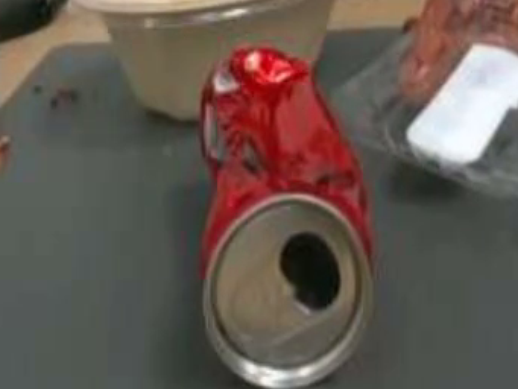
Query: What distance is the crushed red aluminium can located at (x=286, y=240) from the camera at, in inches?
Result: 9.0
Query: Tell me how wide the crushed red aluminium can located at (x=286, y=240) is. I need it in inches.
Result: 2.0
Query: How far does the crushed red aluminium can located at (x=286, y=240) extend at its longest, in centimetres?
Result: 13.2
